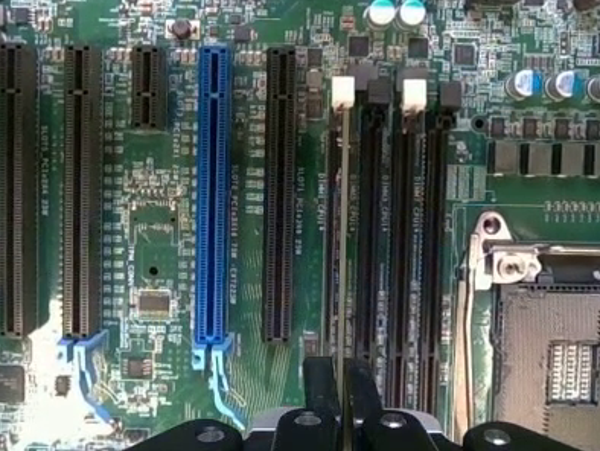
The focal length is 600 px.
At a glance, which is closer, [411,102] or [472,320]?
[411,102]

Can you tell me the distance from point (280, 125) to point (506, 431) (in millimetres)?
109

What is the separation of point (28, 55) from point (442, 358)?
0.161 m

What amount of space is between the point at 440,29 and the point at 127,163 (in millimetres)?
108

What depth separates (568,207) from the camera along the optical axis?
0.193m

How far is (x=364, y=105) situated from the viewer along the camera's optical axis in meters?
0.182

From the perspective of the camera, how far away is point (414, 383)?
0.641 ft

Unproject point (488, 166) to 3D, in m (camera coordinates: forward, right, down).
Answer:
(0.191, 0.060, -0.019)

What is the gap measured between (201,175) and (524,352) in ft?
0.385

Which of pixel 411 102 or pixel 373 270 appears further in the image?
pixel 373 270

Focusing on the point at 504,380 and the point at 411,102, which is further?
the point at 504,380

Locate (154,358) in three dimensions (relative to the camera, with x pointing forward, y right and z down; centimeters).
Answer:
(19.5, -4.7, 4.3)

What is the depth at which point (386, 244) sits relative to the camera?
19.1 centimetres

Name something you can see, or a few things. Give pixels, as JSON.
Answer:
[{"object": "ram", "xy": [343, 428]}]

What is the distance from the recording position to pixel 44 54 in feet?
0.607

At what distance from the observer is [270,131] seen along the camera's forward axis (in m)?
0.183

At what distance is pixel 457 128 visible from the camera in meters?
0.190

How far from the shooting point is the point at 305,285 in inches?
7.62
